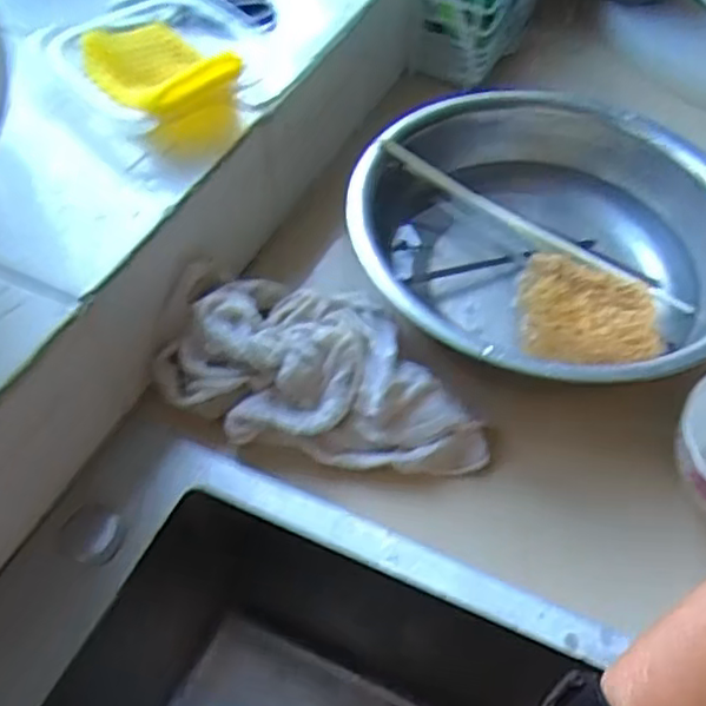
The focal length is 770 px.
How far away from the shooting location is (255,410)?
48.5cm

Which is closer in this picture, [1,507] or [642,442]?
[1,507]

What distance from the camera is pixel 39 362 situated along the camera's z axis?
0.42m

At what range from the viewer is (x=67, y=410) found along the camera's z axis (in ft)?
1.44

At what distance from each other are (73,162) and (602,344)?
0.37m

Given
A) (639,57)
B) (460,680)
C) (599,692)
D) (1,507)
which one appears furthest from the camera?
(639,57)

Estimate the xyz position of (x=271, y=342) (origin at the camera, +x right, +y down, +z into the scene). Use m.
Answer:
(-0.051, -0.007, 0.490)

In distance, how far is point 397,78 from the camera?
0.79m

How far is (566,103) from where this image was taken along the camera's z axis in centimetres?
61.7

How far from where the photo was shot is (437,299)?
0.57 m

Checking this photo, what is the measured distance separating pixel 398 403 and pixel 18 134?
0.31 m

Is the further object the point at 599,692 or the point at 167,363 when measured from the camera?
the point at 167,363

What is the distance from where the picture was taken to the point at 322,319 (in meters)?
0.50

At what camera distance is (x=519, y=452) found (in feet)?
1.70

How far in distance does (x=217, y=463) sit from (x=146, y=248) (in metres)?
0.14

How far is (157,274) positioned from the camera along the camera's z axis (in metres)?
0.48

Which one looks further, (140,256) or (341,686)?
(341,686)

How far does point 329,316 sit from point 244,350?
6.1cm

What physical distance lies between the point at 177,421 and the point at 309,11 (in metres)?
0.44

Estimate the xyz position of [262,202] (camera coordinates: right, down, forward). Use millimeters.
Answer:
(-72, -120, 615)

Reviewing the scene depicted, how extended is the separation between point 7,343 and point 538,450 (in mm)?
333

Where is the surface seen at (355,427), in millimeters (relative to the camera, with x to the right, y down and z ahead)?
(2, 47, 492)

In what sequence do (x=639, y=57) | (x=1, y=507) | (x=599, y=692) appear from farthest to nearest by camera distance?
(x=639, y=57) → (x=1, y=507) → (x=599, y=692)
